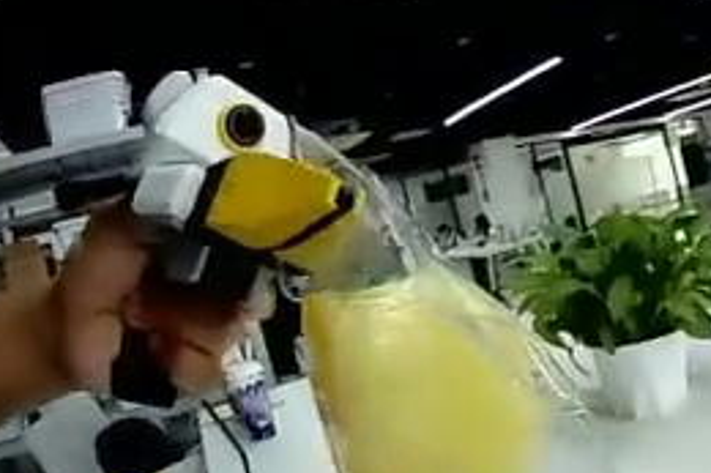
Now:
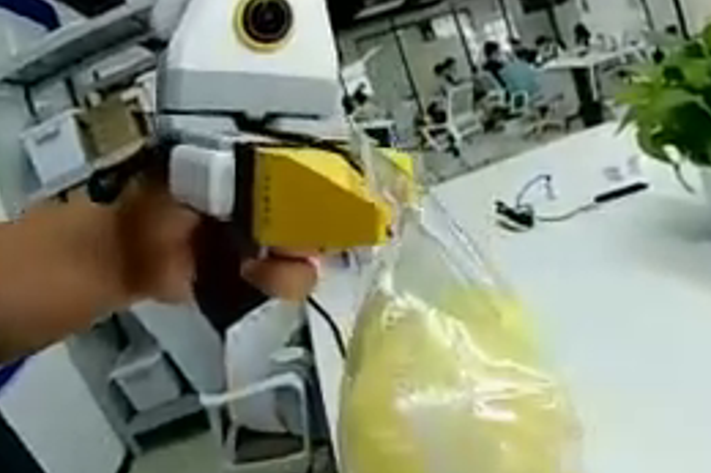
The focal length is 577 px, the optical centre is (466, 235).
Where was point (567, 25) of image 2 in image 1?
[468, 215]
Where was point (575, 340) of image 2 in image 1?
out of view
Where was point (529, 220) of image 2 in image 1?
hidden
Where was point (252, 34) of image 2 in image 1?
moved
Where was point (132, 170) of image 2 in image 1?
moved
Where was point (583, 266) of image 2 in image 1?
hidden
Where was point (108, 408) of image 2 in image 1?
out of view
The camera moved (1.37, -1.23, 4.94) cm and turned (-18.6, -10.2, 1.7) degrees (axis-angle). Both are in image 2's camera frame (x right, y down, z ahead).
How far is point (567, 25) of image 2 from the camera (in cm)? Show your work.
Same point in image 1: (468, 215)
Lens distortion: too large to triangulate
Depth by eye: about 592.8 cm
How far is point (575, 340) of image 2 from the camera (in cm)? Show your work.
Same point in image 1: out of view, so can't triangulate
Depth by eye: about 70.3 cm
